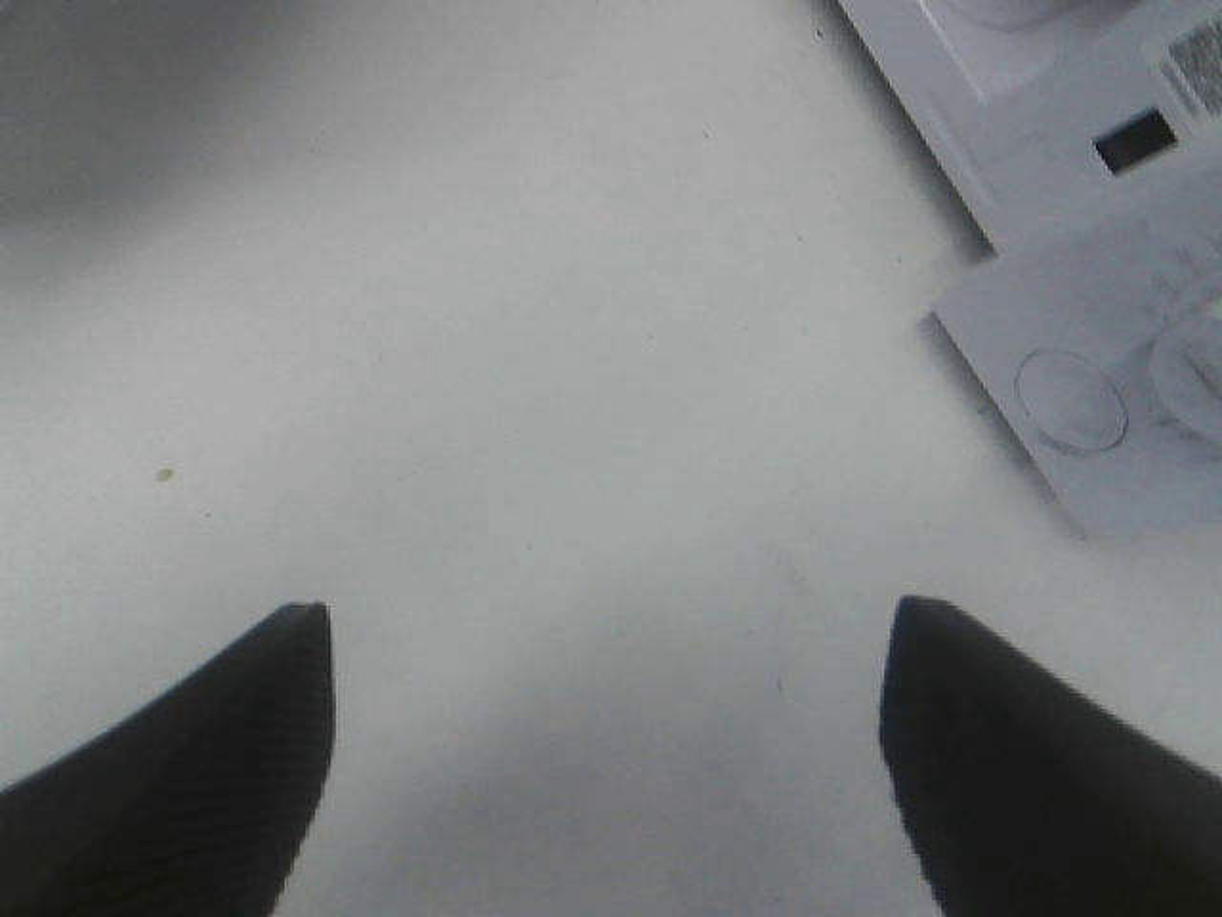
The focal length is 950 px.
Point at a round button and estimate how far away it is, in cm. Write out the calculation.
Position in the image: (1072, 400)
Opposite edges: (1041, 349), (1101, 452)
Apparent size = √((1101 − 1041)² + (452 − 349)²) = 119 px
Real size ≈ 3.7 cm
Depth = focal length × real size / apparent size = 950 × 3.7 / 119 = 29.5 cm
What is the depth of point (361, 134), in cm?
29.6
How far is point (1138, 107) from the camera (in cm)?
22.6
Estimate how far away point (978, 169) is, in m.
0.275
